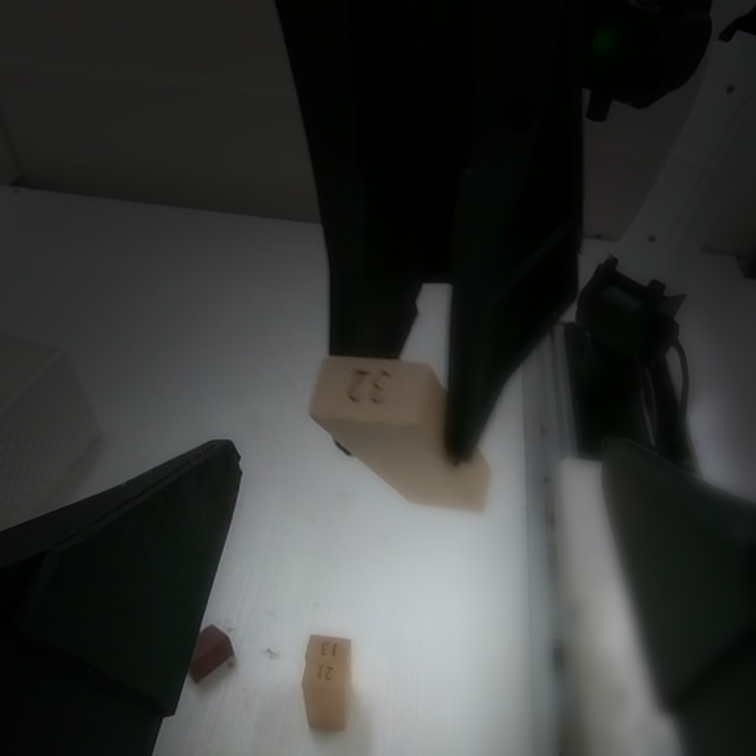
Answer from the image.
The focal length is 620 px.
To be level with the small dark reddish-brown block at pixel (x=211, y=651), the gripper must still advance 37 millimetres.
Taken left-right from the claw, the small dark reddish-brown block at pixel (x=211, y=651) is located 143 millimetres left.
